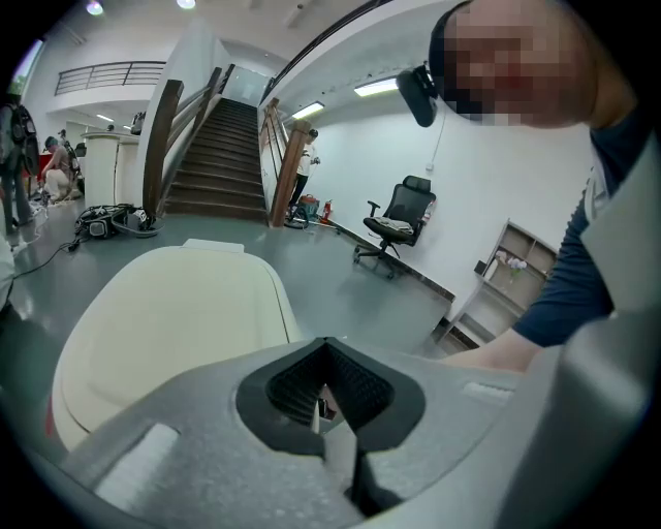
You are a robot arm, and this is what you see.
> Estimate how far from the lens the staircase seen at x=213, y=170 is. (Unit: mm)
1646 mm.
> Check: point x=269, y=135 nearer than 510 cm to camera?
yes
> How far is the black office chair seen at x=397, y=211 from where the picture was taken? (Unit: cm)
Roughly 176.8 cm.
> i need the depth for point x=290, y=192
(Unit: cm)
That's 173.6 cm.
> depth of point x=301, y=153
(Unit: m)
Looks like 1.563 m.
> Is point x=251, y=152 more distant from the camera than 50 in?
yes
